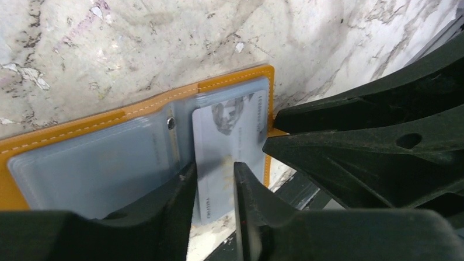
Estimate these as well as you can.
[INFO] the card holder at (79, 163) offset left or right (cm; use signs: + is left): +5.3
